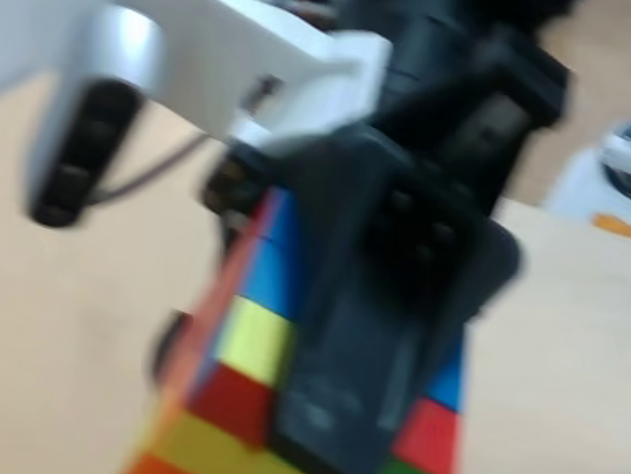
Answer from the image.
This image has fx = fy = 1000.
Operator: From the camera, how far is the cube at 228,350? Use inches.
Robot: 7.2 in.
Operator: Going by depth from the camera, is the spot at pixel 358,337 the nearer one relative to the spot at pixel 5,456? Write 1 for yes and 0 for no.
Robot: 1
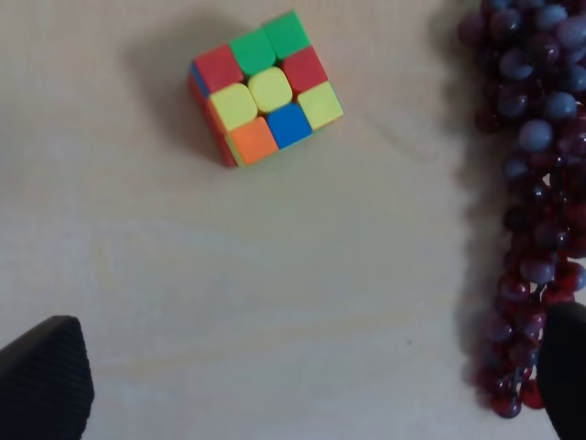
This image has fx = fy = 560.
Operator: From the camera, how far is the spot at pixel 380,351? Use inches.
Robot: 13.5 in.
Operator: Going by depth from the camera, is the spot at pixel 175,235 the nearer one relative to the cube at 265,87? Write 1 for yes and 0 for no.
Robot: 0
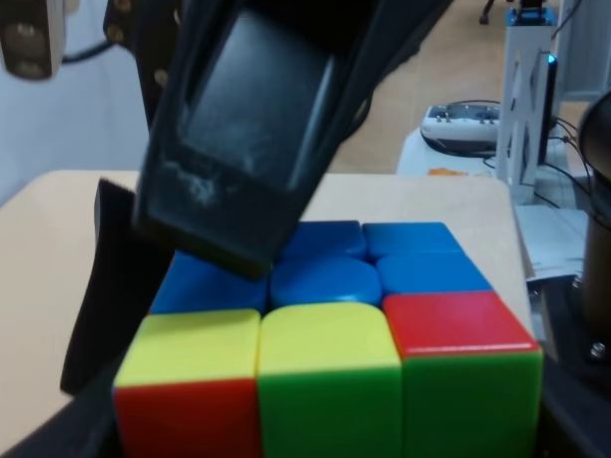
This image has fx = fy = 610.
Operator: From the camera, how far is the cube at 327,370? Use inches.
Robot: 2.8 in.
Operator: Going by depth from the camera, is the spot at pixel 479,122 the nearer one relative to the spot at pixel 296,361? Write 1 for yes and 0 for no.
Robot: 0
